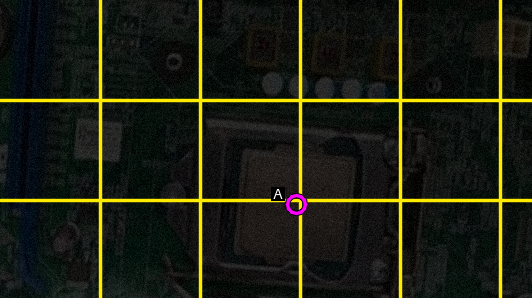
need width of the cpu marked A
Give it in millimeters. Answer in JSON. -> {"result_mm": 32}
